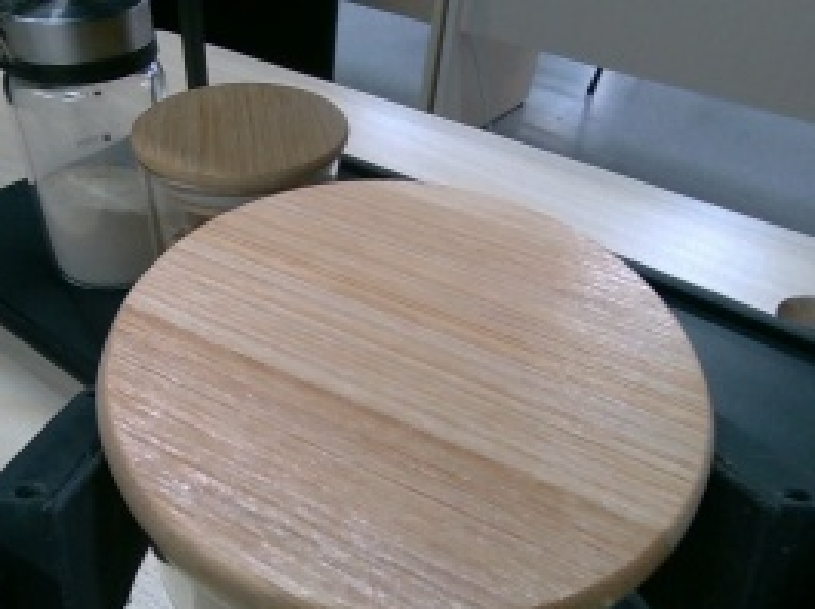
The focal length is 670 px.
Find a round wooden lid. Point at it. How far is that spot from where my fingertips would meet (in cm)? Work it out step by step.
Where the fingertips would meet: at (369, 409), depth ≈ 11.2 cm
Round wooden lid: at (401, 401), depth ≈ 6.0 cm
Ahead = object depth − fingertip depth = 6.0 − 11.2 = -5.2 cm
Right of the fingertips ≈ -0.1 cm
Down from the fingertips ≈ -0.4 cm
Total distance = √(ahead² + right² + down²) = √((-5.2)² + (-0.1)² + (-0.4)²) = 5.2 cm
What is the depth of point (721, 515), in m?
0.07
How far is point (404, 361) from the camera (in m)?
0.06
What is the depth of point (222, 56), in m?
0.51
